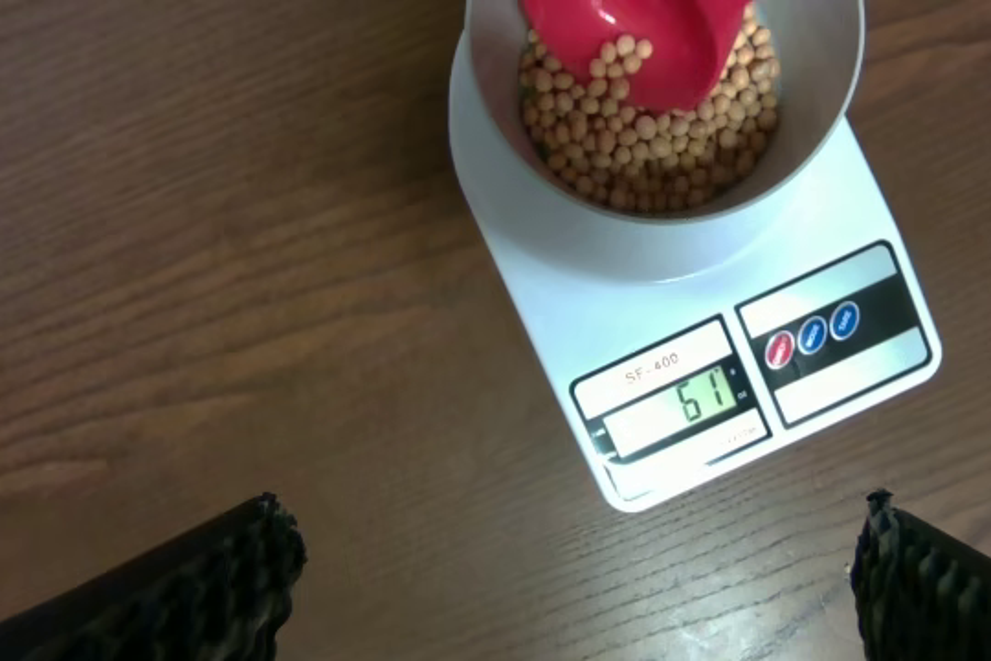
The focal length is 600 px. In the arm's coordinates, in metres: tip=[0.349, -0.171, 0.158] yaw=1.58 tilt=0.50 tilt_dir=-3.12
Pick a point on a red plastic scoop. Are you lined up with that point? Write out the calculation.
Red plastic scoop: at (689, 37)
Spot straight below the gripper: (581, 432)
Offset right in the picture: about 0.035 m
Offset up in the picture: about 0.135 m
Picture right, in the arm's axes = (cos(yaw), sin(yaw)) = (cos(1.58), sin(1.58)) = (-0.009, 1.000)
Picture up, in the arm's axes = (-sin(yaw), cos(yaw)) = (-1.000, -0.009)
Move = offset right * picture right + offset up * picture up = 0.035 * (-0.009, 1.000) + 0.135 * (-1.000, -0.009) = (-0.135, 0.034) m
New position = tip + move = (0.349, -0.171) + (-0.135, 0.034) = (0.214, -0.137) m
Length of the move = sqrt((-0.135)^2 + 0.034^2) = 0.139 m
Lined up (within 0.02 m)? 0.139 >= 0.02, so no
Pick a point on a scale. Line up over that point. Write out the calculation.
Scale: at (729, 329)
Spot straight below the gripper: (581, 432)
Offset right in the picture: about 0.059 m
Offset up in the picture: about 0.041 m
Picture right, in the arm's axes = (cos(yaw), sin(yaw)) = (cos(1.58), sin(1.58)) = (-0.009, 1.000)
Picture up, in the arm's axes = (-sin(yaw), cos(yaw)) = (-1.000, -0.009)
Move = offset right * picture right + offset up * picture up = 0.059 * (-0.009, 1.000) + 0.041 * (-1.000, -0.009) = (-0.042, 0.059) m
New position = tip + move = (0.349, -0.171) + (-0.042, 0.059) = (0.307, -0.112) m
Length of the move = sqrt((-0.042)^2 + 0.059^2) = 0.072 m
Already lined up (within 0.02 m)? 0.072 >= 0.02, so no
